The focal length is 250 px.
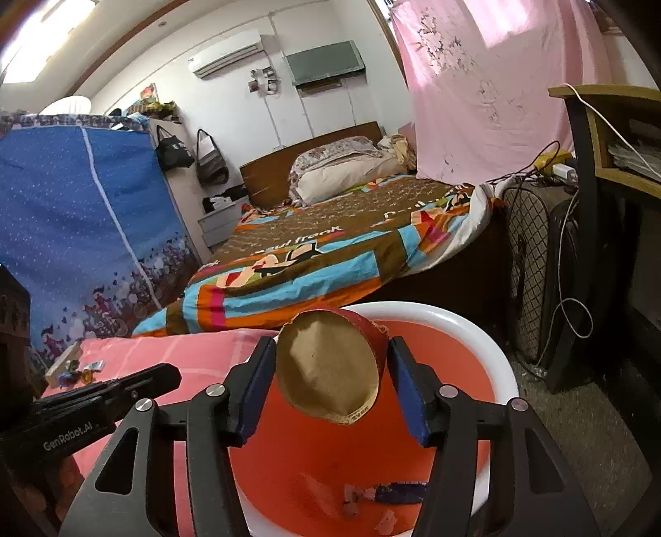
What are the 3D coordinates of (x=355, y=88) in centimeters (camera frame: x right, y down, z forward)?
(28.2, -187.7, 203.6)

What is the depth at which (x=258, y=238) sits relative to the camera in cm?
137.7

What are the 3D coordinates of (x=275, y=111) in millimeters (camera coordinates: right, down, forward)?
(-522, -1639, 2116)

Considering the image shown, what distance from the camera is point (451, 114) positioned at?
1.00 metres

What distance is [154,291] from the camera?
1.21 meters

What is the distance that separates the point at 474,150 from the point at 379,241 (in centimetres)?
85.4

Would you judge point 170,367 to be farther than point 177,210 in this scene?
No

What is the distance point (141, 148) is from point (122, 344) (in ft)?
5.63

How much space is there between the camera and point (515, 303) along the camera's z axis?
1.772 feet

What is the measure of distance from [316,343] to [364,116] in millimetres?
2636

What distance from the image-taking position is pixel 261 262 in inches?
35.40

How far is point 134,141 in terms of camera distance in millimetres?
1224

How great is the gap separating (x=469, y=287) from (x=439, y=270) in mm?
110

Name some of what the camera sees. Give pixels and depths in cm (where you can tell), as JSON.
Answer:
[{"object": "squashed paper cup", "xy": [326, 368], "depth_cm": 10.8}, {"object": "suitcase", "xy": [525, 264], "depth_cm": 47.9}, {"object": "blue wardrobe", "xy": [62, 227]}, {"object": "desk", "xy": [599, 124]}]

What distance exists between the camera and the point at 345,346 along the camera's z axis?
0.11 m

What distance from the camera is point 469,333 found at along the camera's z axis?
8.29 inches

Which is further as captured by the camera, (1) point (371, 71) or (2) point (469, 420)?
(1) point (371, 71)

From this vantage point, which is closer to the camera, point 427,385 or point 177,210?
point 427,385
